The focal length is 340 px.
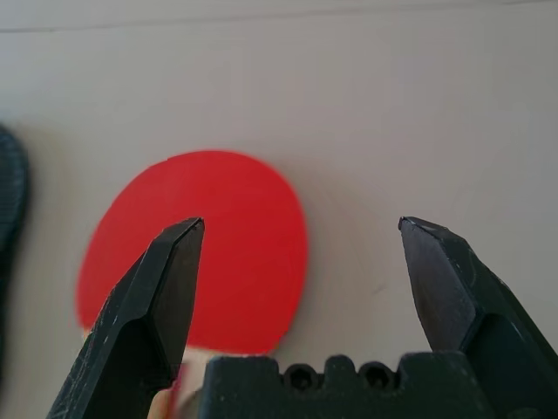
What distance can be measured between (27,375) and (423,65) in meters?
0.409

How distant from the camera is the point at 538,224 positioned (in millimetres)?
246

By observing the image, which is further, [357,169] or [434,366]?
[357,169]

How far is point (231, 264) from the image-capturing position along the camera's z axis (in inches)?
8.82

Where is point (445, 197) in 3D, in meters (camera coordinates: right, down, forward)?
(0.131, -0.009, 0.260)

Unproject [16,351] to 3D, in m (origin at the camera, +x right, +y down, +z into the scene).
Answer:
(-0.163, 0.090, 0.214)

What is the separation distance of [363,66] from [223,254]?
9.43 inches

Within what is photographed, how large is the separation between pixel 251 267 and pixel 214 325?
0.042 m

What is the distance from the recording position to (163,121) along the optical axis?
0.312 m

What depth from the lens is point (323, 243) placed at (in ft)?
0.802

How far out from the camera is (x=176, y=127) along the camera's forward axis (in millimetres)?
308

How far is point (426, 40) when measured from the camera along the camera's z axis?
1.180 feet

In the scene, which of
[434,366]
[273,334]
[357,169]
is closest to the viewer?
[434,366]

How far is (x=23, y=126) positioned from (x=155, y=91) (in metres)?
0.126

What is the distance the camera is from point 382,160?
0.919 ft

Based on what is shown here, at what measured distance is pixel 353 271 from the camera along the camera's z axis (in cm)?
23.3

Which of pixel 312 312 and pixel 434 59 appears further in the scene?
pixel 434 59

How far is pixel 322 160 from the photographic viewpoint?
0.282 metres

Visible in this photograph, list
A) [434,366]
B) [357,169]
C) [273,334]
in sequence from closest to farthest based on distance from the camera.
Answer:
[434,366], [273,334], [357,169]

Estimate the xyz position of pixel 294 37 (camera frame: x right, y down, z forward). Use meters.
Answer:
(0.022, -0.187, 0.370)

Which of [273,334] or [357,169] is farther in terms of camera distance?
[357,169]

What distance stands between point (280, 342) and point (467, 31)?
375mm

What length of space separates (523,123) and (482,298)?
0.293 m
